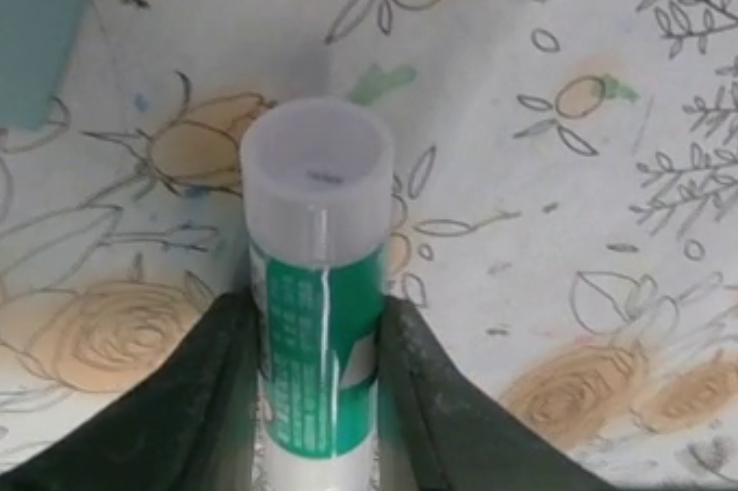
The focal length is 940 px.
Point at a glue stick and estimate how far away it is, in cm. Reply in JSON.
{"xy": [317, 144], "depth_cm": 11.8}
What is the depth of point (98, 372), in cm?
15.2
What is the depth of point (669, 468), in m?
0.248
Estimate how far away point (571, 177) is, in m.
0.158
